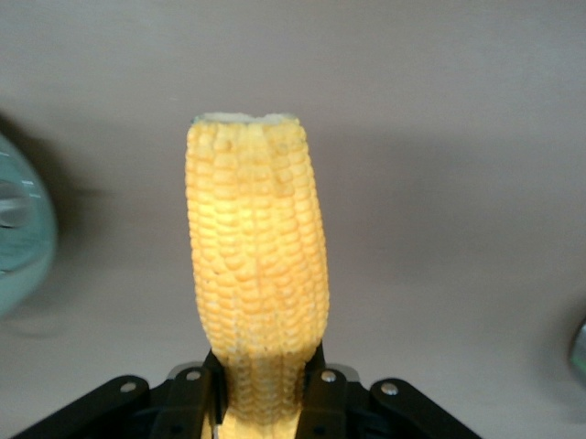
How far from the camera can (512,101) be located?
368mm

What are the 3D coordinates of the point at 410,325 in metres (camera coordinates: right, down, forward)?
(0.155, 0.140, 0.475)

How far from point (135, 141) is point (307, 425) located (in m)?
0.355

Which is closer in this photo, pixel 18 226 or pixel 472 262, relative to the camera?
pixel 18 226

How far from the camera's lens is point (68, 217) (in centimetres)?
39.8

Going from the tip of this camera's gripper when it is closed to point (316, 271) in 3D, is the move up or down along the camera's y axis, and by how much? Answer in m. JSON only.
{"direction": "up", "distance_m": 0.042}

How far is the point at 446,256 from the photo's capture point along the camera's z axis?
17.17 inches

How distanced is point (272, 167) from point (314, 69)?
10.89 inches

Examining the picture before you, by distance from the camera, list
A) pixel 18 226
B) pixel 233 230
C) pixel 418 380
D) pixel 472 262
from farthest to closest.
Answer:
pixel 418 380 → pixel 472 262 → pixel 18 226 → pixel 233 230

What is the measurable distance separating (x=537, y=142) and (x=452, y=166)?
3.77 inches

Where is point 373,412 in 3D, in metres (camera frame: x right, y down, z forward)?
(0.023, 0.057, 0.105)

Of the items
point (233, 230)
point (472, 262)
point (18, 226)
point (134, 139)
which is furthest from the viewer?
point (472, 262)

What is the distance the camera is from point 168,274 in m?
0.431

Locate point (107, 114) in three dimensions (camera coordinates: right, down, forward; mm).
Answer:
(-191, -108, 358)

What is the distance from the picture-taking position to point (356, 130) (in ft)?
1.224

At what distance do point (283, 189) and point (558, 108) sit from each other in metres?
0.400

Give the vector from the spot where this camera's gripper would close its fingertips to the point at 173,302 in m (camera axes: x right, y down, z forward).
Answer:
(-0.143, 0.043, 0.283)

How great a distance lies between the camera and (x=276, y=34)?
33.6 centimetres

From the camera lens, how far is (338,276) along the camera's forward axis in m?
0.440

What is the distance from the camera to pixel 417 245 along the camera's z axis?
0.429 m

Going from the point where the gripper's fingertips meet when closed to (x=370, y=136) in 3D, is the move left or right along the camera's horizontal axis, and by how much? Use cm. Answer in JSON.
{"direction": "right", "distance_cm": 9.0}

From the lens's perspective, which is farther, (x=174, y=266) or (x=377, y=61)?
(x=174, y=266)

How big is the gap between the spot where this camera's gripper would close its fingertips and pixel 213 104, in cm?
27.3

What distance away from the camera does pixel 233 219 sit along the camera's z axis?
109 mm

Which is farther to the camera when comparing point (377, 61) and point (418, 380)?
point (418, 380)

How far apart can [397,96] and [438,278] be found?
0.232 metres
